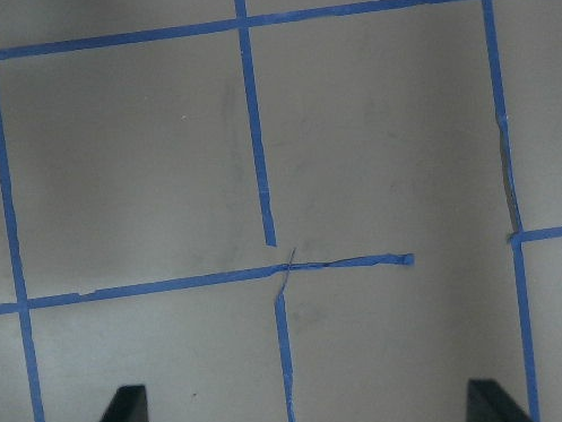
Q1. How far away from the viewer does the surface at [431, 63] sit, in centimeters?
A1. around 51.3 centimeters

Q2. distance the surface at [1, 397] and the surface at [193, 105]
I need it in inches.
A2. around 13.4 inches

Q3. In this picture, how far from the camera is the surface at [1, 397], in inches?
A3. around 19.8 inches

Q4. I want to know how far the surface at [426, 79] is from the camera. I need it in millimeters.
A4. around 514 millimeters

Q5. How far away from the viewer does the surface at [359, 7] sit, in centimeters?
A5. around 50.7 centimeters

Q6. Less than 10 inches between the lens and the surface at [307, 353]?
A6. no

